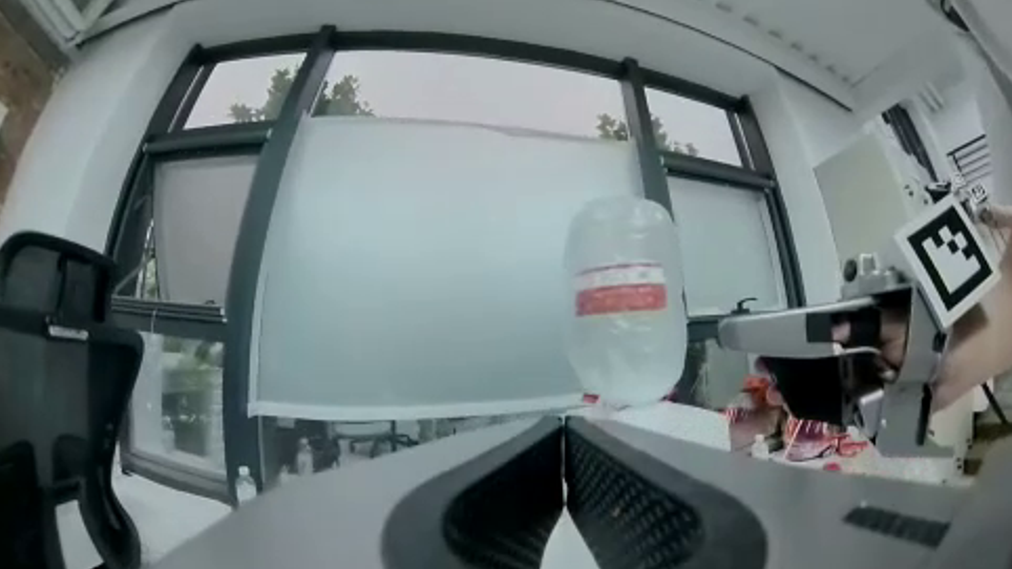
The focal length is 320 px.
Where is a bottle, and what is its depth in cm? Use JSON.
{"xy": [622, 253], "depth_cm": 65.0}
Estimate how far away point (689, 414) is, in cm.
56.3
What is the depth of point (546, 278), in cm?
128.7
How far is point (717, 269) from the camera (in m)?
1.493
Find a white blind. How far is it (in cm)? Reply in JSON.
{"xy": [412, 282], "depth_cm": 116.1}
